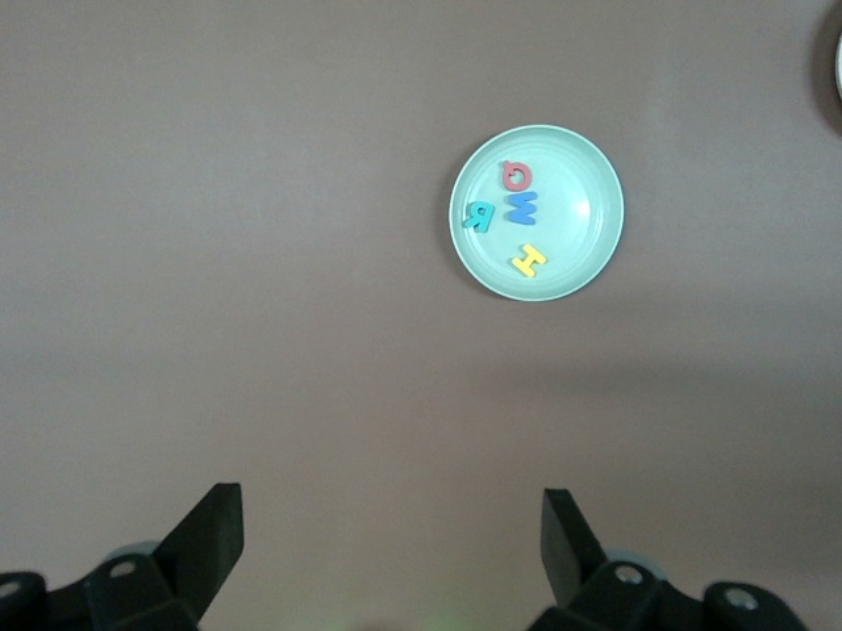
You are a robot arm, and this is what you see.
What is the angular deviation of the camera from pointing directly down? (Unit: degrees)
9
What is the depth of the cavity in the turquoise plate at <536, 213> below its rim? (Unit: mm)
19
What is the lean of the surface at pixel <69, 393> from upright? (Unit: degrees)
90
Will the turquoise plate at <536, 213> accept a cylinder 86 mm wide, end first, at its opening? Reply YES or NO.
YES
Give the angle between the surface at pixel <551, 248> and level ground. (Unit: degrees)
3
